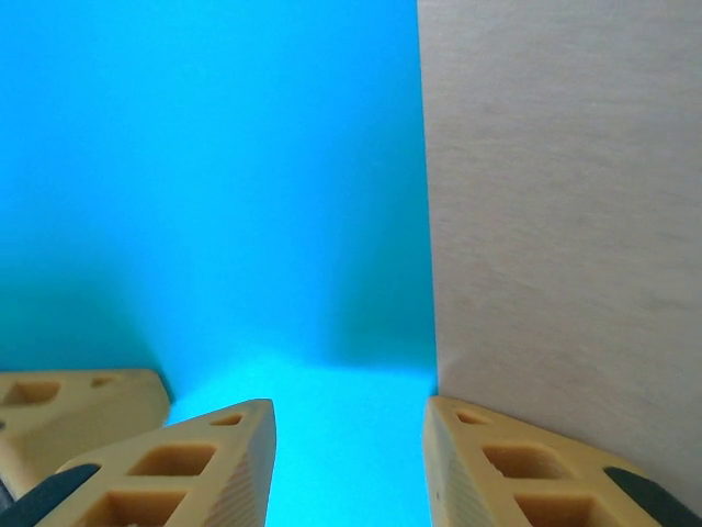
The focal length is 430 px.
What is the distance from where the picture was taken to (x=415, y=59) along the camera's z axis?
67 millimetres

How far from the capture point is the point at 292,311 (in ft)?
0.318

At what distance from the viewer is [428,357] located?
87 millimetres

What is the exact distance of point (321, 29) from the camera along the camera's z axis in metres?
0.070

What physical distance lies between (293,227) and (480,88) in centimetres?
4.4

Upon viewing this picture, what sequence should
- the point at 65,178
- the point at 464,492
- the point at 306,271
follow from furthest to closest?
the point at 65,178 > the point at 306,271 > the point at 464,492

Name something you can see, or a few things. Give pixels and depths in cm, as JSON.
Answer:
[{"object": "paper", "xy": [219, 165], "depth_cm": 9.0}]

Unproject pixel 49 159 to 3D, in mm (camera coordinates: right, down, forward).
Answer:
(-77, -26, 110)

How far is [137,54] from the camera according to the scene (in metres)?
0.087

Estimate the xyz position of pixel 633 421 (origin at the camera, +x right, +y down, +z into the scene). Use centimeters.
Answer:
(4.4, 2.4, 6.5)

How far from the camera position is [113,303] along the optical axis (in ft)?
0.414

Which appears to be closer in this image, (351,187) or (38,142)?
(351,187)

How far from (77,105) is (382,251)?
7.9 centimetres

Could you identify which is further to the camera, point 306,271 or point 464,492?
point 306,271

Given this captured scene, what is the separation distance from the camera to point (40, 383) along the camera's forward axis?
0.350 feet

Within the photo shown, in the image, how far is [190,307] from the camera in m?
0.112

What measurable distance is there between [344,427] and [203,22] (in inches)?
3.64

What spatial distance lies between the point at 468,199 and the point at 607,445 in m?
0.046
